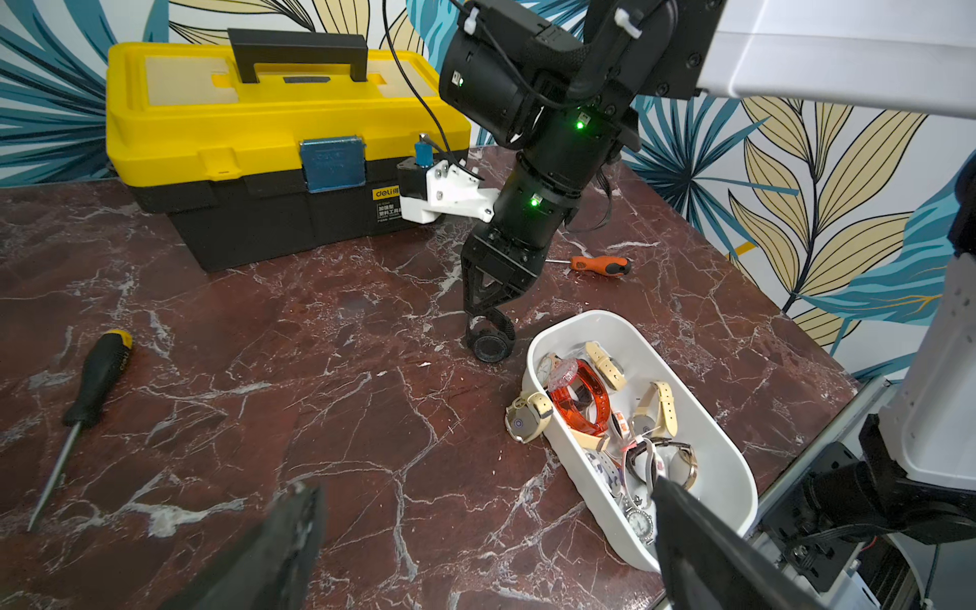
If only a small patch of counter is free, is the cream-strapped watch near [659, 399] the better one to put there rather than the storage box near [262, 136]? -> yes
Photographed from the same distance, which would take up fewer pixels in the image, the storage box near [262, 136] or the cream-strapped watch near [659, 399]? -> the cream-strapped watch
